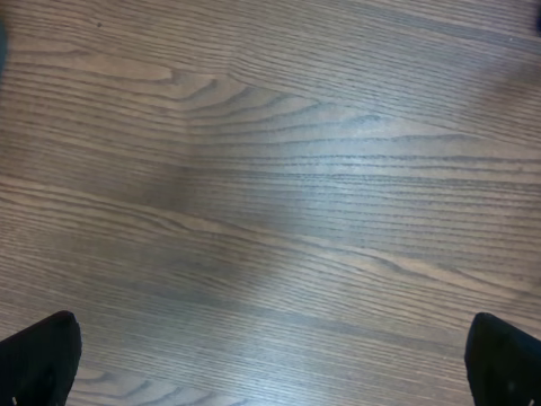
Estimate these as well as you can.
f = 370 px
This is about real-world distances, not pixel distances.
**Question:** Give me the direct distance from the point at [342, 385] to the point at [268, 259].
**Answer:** around 140 mm

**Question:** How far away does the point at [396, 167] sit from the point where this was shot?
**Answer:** around 330 mm

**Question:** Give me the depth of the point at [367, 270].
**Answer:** around 337 mm

